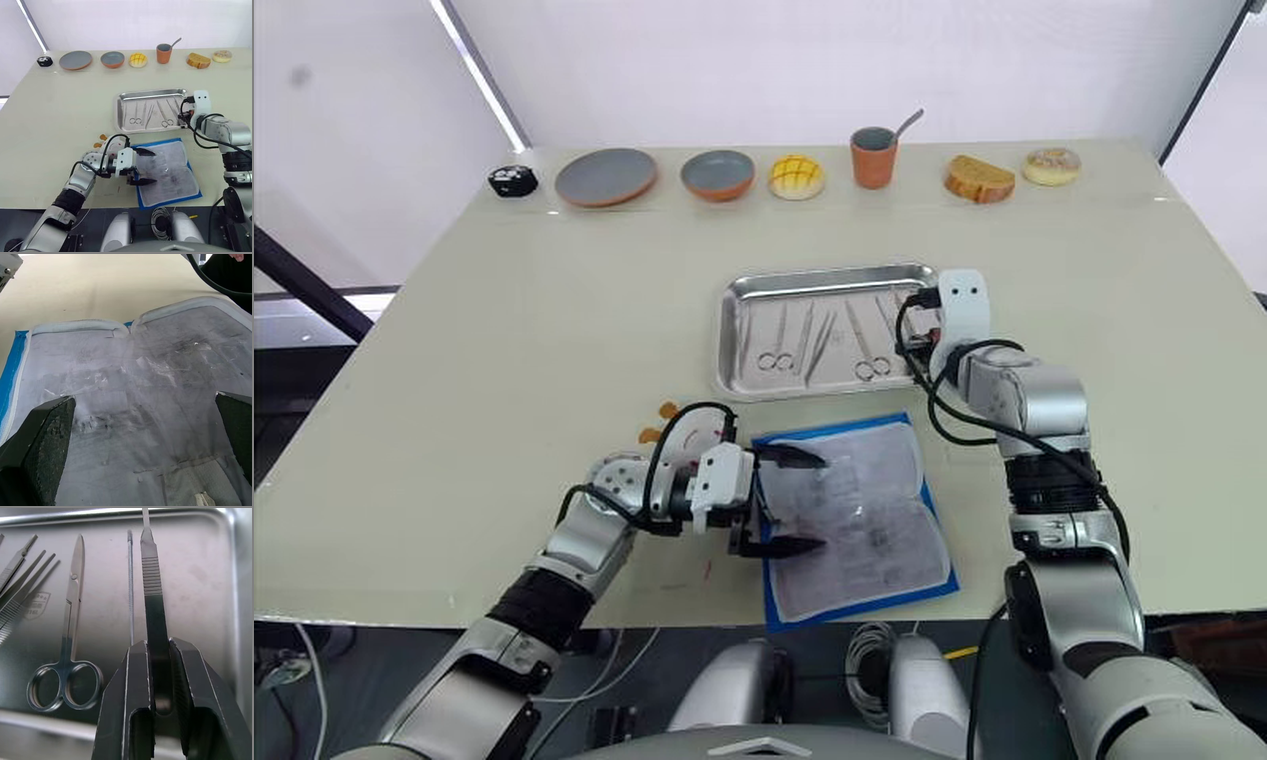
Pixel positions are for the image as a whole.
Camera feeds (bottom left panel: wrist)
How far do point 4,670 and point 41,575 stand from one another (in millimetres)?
77

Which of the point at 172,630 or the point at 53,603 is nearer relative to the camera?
the point at 172,630

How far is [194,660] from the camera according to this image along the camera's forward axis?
0.239ft

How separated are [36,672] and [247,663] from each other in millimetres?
119

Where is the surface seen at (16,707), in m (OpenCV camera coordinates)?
(-0.062, 0.042, 0.120)

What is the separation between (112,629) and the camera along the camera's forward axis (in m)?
0.129

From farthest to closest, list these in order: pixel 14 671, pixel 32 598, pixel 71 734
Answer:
pixel 32 598 → pixel 14 671 → pixel 71 734

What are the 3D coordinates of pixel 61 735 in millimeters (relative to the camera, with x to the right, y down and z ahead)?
(-33, 52, 107)

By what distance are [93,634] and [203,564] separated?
88mm

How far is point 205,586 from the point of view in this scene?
130mm

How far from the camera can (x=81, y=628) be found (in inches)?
5.29

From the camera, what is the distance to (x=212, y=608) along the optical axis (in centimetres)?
12.2

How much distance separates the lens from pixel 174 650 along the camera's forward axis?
0.085 metres

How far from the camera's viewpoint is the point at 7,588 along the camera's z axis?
16.6cm

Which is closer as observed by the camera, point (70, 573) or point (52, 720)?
point (52, 720)

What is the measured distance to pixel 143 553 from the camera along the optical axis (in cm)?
12.0

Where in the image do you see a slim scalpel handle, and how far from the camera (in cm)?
(151, 577), 11.0 cm

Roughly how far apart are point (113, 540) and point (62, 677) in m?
0.113
